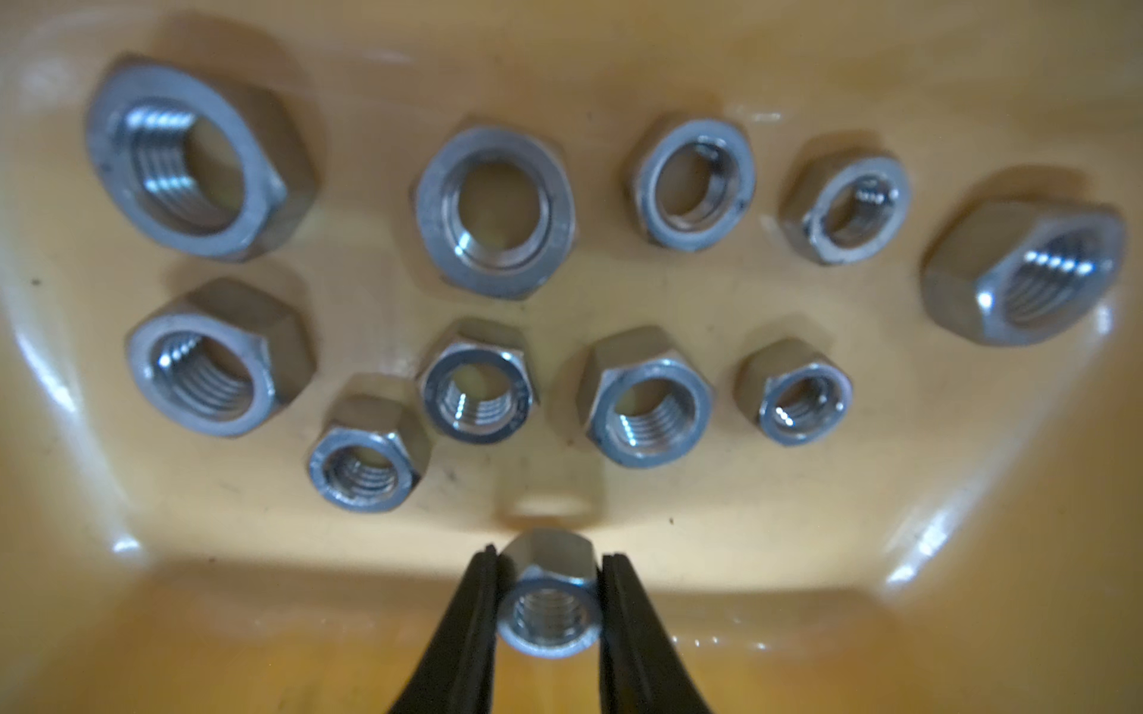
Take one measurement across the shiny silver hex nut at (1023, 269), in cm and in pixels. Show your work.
True size ≈ 2.5 cm
Opposite edges: (1023, 200), (1023, 344)
Apparent size = 344 - 200 = 144 px
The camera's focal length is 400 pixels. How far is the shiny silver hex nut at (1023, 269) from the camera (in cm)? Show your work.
Distance from the camera = focal length * true size / apparent size = 400 * 2.5 / 144 = 6.9 cm
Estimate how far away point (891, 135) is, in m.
0.069
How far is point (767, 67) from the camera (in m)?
0.063
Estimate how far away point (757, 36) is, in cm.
6.2
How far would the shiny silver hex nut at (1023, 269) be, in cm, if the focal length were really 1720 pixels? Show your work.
Distance from the camera = focal length * true size / apparent size = 1720 * 2.5 / 144 = 29.9 cm
